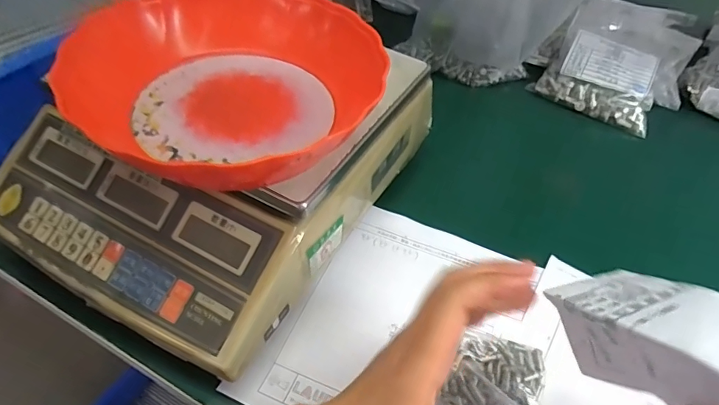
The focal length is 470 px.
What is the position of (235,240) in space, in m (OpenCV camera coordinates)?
(-0.086, 0.027, 0.318)

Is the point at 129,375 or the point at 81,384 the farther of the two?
the point at 81,384

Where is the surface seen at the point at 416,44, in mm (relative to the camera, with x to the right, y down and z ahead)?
(70, -194, 595)

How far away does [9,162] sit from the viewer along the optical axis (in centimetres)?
36.0

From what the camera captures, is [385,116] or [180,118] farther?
[385,116]

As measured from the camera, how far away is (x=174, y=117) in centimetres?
33.8

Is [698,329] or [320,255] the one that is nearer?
[698,329]

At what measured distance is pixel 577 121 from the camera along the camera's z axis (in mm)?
584

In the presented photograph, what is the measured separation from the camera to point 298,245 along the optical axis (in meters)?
0.320

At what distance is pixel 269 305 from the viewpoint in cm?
31.1

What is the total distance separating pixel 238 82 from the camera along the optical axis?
0.374m

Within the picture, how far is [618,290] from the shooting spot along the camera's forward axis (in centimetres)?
23.3

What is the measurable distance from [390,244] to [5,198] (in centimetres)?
31.2

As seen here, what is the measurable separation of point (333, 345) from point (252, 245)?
0.118 m

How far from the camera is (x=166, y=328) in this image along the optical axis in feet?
1.003

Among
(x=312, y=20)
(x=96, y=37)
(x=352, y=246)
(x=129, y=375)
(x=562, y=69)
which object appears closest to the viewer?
(x=96, y=37)

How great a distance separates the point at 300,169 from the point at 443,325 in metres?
0.140

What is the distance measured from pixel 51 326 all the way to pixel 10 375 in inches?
5.45

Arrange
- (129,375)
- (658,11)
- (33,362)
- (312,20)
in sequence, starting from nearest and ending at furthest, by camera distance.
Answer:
(312,20) → (658,11) → (129,375) → (33,362)

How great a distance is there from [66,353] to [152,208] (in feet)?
3.344

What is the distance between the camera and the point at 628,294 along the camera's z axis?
0.228m

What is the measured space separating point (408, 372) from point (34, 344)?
3.940 ft

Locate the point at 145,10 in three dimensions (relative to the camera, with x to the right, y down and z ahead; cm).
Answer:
(-15.9, -14.1, 35.2)
